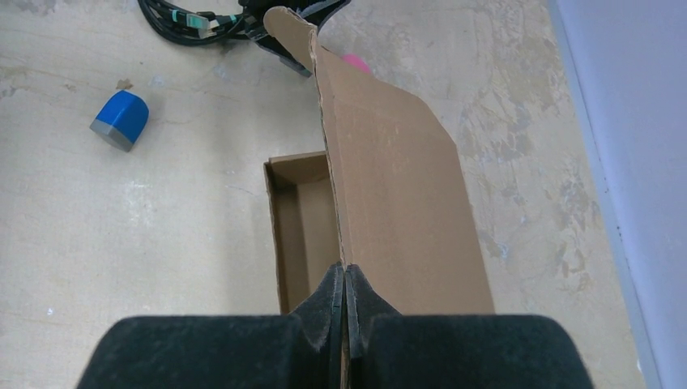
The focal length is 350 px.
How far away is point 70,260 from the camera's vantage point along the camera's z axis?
13.28 inches

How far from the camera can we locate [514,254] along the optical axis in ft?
1.316

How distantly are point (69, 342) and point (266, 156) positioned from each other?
254 mm

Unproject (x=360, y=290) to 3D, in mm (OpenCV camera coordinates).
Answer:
(3, 28, 108)

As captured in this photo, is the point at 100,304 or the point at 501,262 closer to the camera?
the point at 100,304

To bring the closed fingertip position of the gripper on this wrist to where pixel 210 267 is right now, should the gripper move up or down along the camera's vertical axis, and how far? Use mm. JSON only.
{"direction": "down", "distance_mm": 42}

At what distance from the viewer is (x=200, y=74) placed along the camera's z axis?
40.2 centimetres

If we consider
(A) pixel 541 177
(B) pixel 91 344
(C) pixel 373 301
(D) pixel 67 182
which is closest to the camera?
(C) pixel 373 301

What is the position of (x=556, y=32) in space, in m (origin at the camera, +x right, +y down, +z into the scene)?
(0.292, -0.237, 0.493)

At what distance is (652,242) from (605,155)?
12.1cm

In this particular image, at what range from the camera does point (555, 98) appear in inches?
18.24

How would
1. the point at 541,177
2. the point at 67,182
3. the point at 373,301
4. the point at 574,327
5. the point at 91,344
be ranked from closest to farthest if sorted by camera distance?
the point at 373,301
the point at 91,344
the point at 67,182
the point at 574,327
the point at 541,177

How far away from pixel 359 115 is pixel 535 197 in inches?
11.61

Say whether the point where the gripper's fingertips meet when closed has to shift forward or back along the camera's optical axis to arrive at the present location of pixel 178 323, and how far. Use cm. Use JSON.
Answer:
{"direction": "back", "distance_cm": 11.3}

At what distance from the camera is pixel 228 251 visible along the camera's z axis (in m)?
0.359

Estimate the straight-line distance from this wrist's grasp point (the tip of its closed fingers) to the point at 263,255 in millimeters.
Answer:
234

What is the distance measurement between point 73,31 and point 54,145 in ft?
0.455

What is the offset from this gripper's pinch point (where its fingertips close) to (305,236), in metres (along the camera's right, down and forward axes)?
(-0.045, 0.013, 0.224)

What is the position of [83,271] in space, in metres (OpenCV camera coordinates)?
(-0.258, 0.070, 0.336)

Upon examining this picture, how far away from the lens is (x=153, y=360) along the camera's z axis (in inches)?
1.26

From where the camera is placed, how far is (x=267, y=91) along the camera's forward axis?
1.340 feet

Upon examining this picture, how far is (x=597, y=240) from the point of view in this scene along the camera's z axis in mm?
421

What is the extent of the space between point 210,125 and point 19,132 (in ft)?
0.620

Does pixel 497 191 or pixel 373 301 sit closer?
pixel 373 301

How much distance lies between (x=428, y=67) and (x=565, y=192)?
23.1 centimetres

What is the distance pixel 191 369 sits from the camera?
0.103 feet

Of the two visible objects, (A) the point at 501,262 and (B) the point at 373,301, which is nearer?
(B) the point at 373,301
